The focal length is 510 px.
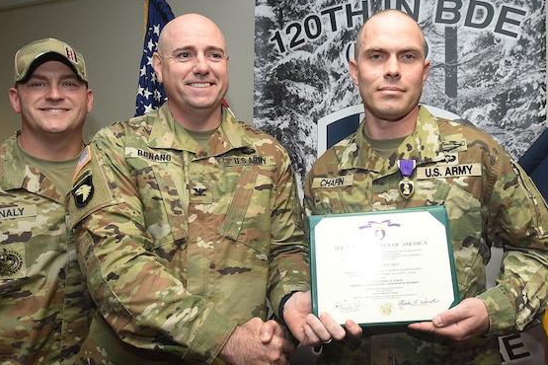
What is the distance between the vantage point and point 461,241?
4.61ft

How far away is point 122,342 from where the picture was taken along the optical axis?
1.38 metres

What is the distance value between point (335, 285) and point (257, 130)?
0.65 metres

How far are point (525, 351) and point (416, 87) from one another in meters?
1.66

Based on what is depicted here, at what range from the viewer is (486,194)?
1.43 m

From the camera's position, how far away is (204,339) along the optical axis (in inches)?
47.9

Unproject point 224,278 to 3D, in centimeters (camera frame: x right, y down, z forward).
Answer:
(-14, 28, 144)

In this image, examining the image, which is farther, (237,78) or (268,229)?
(237,78)

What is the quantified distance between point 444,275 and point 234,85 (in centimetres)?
223

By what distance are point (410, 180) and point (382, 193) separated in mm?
85

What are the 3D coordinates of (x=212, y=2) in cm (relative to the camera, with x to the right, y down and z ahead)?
(-39, -115, 326)

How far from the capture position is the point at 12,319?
1527 millimetres

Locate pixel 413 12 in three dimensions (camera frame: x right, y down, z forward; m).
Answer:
(0.70, -0.86, 2.60)

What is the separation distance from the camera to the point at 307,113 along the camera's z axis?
2775mm

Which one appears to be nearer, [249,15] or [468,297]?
[468,297]

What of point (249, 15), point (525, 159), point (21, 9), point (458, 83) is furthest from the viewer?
point (21, 9)

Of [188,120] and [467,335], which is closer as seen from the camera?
[467,335]

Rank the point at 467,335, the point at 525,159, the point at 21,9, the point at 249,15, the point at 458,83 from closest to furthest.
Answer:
1. the point at 467,335
2. the point at 525,159
3. the point at 458,83
4. the point at 249,15
5. the point at 21,9

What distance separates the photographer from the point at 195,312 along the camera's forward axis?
1.24 m

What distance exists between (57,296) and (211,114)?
0.76 m

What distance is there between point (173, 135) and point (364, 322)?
0.78 meters

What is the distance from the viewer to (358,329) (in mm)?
1181

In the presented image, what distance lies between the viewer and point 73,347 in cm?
160
